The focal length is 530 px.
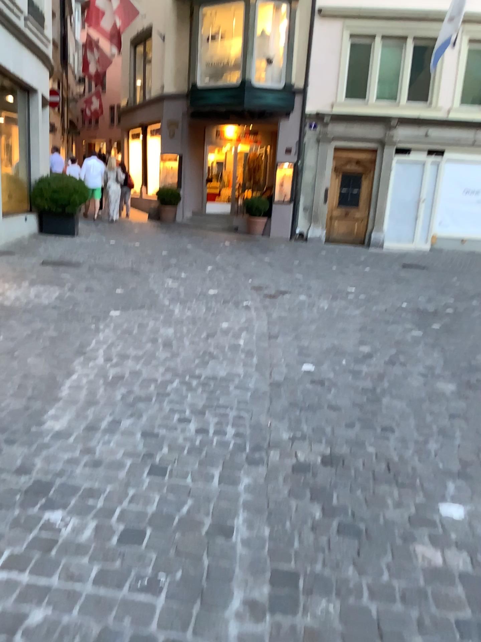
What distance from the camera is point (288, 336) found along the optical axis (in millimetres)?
4398

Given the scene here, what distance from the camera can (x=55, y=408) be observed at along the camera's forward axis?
278 cm

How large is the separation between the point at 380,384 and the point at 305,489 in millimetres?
1440

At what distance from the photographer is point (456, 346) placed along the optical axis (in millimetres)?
4336

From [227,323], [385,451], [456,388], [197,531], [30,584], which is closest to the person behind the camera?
[30,584]

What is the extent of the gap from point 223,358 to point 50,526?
2040mm

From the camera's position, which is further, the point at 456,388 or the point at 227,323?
the point at 227,323

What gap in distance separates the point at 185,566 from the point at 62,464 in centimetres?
82

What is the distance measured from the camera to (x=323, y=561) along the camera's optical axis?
5.92 ft

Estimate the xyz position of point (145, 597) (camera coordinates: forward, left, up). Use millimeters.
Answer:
(1602, 284, -853)

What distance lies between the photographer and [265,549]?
6.09ft

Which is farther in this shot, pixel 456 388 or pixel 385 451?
pixel 456 388

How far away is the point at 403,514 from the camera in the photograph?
2.09 metres

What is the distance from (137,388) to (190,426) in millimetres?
560

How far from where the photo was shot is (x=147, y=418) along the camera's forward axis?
9.08ft

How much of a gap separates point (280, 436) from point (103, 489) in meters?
0.95

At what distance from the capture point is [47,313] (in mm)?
4465

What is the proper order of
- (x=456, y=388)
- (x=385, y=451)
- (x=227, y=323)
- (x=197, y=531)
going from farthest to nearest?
(x=227, y=323)
(x=456, y=388)
(x=385, y=451)
(x=197, y=531)

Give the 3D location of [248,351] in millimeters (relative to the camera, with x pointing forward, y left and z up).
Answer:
(3982, -64, -278)

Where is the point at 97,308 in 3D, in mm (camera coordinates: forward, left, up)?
(4766, 1273, 49)

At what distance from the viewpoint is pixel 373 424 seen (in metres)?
2.89

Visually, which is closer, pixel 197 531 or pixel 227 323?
pixel 197 531

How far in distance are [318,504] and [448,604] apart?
0.60 meters
